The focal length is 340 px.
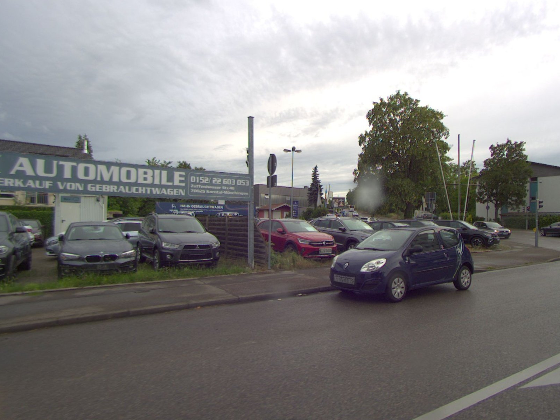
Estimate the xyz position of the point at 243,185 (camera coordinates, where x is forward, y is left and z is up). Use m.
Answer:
(10.46, 1.11, 0.72)

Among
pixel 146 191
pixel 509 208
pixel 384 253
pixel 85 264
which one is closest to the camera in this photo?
pixel 384 253

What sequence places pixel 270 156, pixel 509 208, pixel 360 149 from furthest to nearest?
1. pixel 509 208
2. pixel 360 149
3. pixel 270 156

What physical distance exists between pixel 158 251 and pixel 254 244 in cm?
289

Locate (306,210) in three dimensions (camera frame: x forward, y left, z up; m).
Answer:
(79.03, -6.18, -0.15)

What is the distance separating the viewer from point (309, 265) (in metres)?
10.8

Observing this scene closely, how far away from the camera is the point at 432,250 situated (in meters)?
7.44

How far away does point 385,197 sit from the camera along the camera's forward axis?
118ft

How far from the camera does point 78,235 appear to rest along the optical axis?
1018 cm

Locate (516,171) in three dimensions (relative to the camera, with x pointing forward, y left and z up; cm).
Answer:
(5014, -3515, 551)

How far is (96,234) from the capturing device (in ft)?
35.7

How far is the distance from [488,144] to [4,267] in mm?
58647

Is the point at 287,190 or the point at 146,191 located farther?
the point at 287,190

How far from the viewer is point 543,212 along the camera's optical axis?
45352mm

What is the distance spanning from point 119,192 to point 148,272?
2.03 metres

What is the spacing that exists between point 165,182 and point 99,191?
60.7 inches

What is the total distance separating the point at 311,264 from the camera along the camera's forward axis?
10.9m

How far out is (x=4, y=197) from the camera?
31.3 m

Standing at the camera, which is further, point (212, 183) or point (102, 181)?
point (212, 183)

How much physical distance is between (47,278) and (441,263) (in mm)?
9489

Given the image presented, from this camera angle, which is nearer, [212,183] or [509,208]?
[212,183]

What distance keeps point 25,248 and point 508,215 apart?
55166mm

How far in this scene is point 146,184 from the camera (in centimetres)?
899
